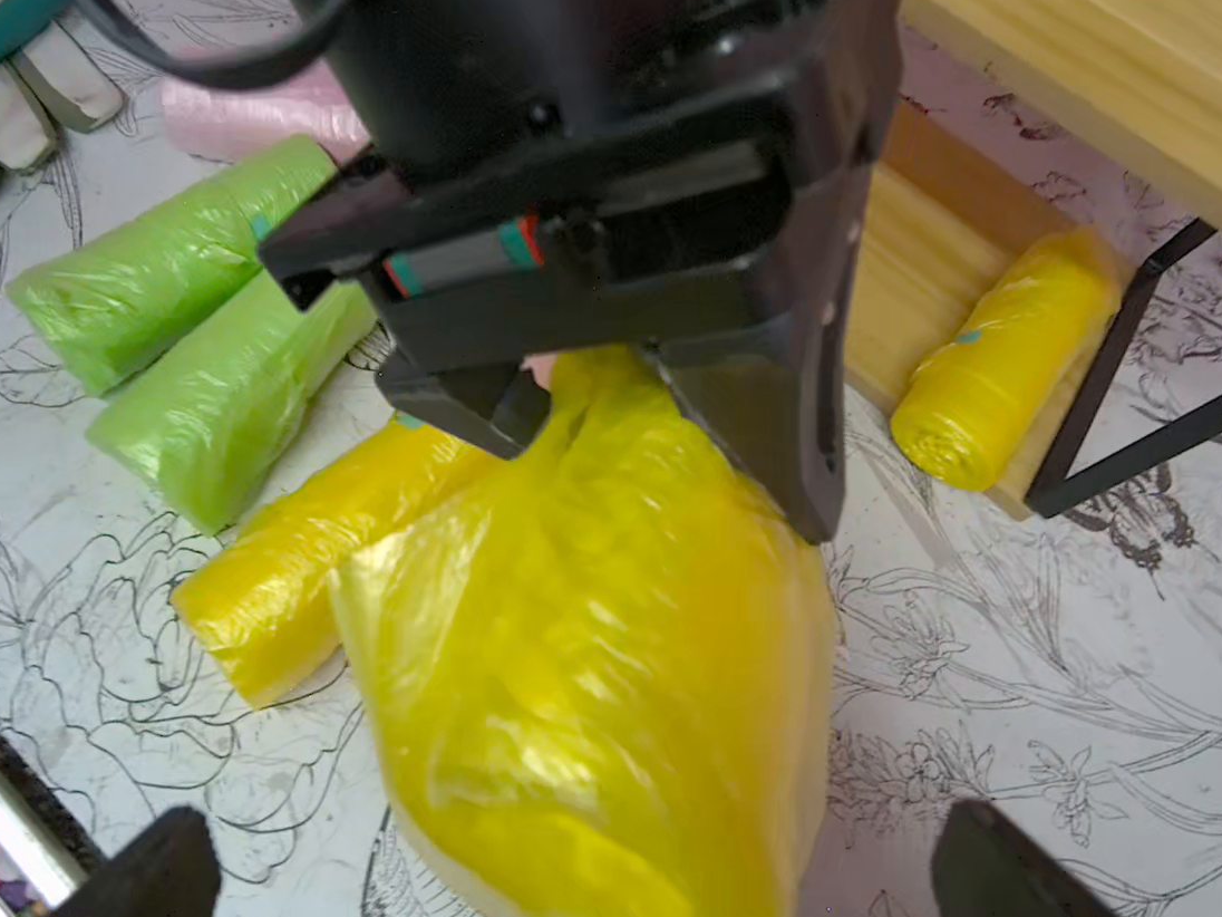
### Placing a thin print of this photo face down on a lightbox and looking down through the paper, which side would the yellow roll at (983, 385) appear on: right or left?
Left.

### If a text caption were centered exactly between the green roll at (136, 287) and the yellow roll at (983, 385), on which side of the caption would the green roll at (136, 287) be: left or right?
Left.

